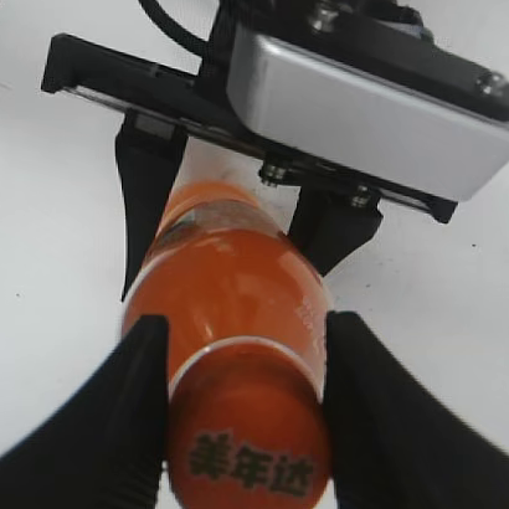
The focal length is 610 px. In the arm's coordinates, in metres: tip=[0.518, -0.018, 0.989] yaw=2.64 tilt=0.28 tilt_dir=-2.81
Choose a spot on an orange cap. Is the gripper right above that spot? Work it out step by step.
Orange cap: pixel (248, 451)
Going straight down, the gripper lands at: (250, 361)
Offset right in the image ≈ -0.005 m
Offset up in the image ≈ -0.007 m
Image right, in the arm's axes = (cos(yaw), sin(yaw)) = (cos(2.64), sin(2.64)) = (-0.877, 0.481)
Image up, in the arm's axes = (-sin(yaw), cos(yaw)) = (-0.481, -0.877)
Move = offset right · image right + offset up · image up = -0.005 · (-0.877, 0.481) + (-0.007) · (-0.481, -0.877) = (0.008, 0.004) m
New position = tip + move = (0.518, -0.018) + (0.008, 0.004) = (0.526, -0.014) m
Length of the move = √(0.008² + 0.004²) = 0.009 m
Lined up (within 0.02 m)? 0.009 < 0.02, so yes
